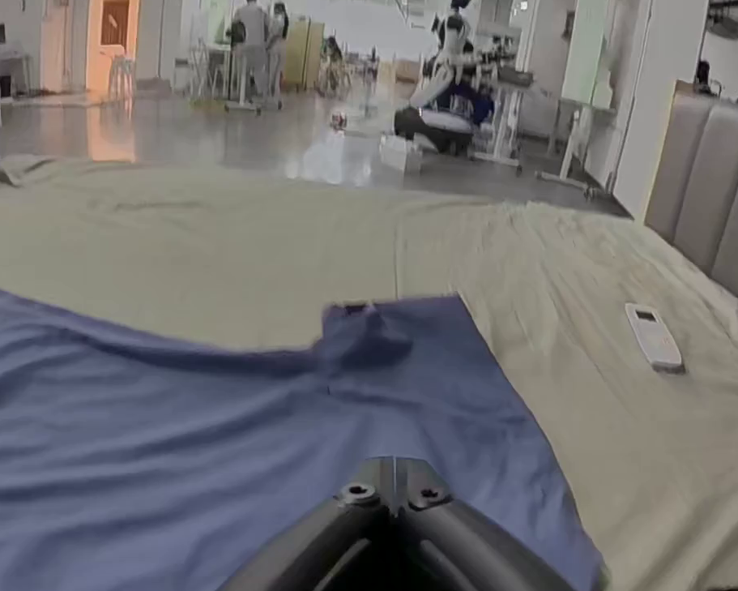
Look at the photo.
camera to the point at (x=626, y=139) distance pls
[cm] Round it. Spell it out.
Answer: Two hundred ninety-eight centimetres
Find how much deeper the point at (x=23, y=105) is than the point at (x=666, y=78) in this image. [cm] Round it. Spell it out.
Answer: Two hundred seventy-four centimetres
From where this photo was taken, how far away is the point at (x=204, y=435)? [cm] Round it. Spell it out.
Answer: Thirty-five centimetres
